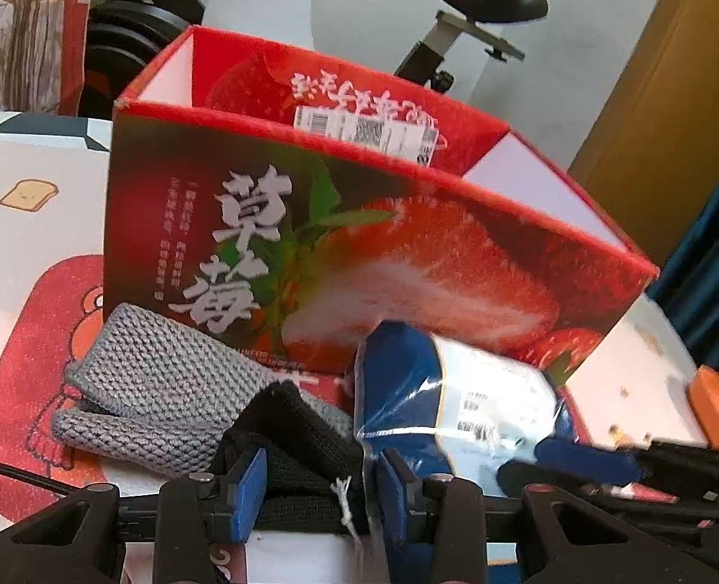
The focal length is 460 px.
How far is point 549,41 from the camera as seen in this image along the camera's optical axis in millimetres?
869

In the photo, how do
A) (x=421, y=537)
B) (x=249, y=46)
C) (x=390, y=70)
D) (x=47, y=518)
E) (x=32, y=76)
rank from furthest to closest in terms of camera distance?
1. (x=390, y=70)
2. (x=32, y=76)
3. (x=249, y=46)
4. (x=421, y=537)
5. (x=47, y=518)

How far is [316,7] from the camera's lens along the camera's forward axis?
98.4 centimetres

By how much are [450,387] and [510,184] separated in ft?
0.811

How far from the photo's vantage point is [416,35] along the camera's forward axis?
3.491ft

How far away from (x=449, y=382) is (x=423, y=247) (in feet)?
0.207

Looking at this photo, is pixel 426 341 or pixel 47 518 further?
pixel 426 341

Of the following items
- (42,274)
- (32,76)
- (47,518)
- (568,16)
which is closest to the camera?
(47,518)

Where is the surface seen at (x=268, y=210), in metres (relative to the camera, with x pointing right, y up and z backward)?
(-0.036, 0.033, -0.182)

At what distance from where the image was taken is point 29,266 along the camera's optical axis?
230 millimetres

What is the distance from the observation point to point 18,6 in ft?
1.268

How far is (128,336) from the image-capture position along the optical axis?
182mm

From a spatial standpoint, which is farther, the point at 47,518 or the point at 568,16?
the point at 568,16

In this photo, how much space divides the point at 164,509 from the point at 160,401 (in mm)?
109

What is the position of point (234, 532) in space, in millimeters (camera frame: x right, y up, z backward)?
(-27, -52, -88)

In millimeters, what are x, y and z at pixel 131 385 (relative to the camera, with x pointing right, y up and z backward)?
(-96, -38, -176)

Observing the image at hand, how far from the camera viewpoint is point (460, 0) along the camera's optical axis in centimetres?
76.8

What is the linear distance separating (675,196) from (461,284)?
78.9 cm

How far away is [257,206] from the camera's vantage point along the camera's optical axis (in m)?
0.180

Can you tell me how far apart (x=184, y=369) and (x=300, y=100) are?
26.5 cm

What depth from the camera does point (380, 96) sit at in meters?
0.375

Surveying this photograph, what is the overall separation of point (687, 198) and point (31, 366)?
3.343 ft

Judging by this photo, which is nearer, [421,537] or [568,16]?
[421,537]
